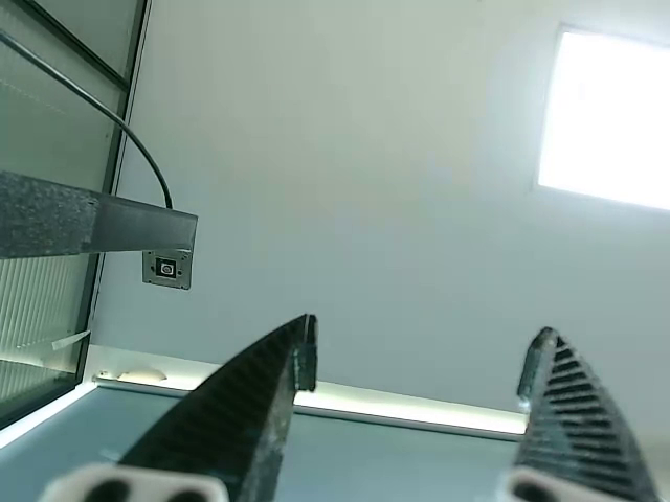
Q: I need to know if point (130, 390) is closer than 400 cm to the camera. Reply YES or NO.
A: YES
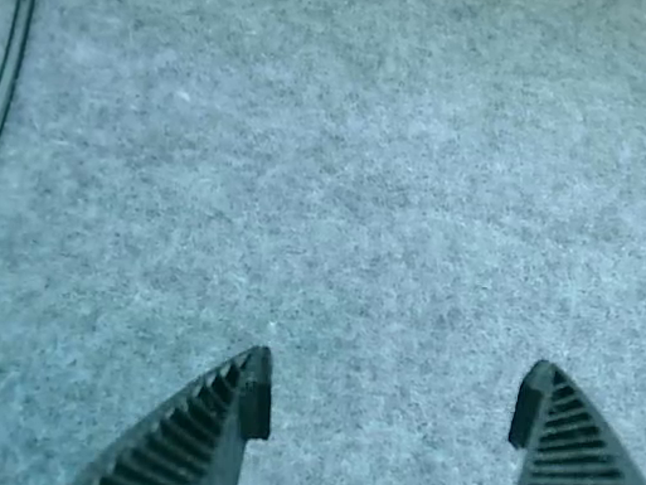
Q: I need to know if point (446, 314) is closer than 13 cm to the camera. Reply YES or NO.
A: NO
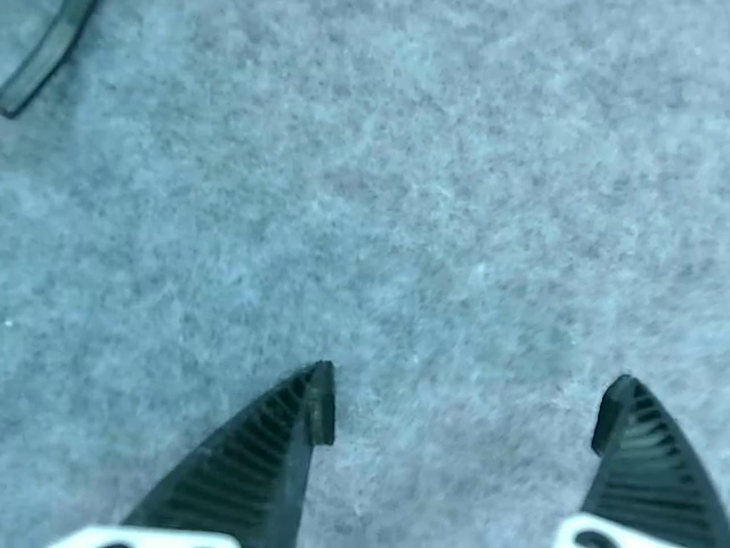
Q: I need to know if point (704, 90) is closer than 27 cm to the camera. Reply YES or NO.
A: YES
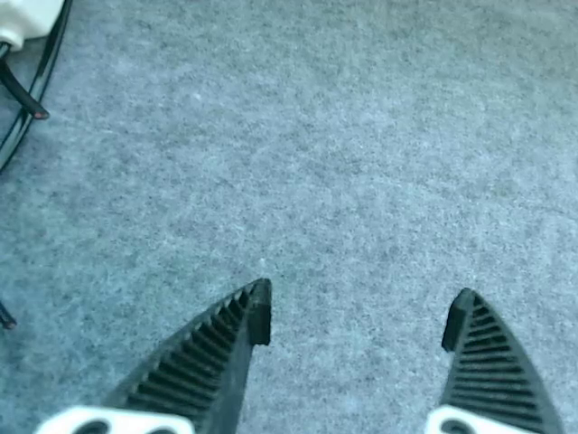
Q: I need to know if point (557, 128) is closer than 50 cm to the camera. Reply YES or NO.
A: YES
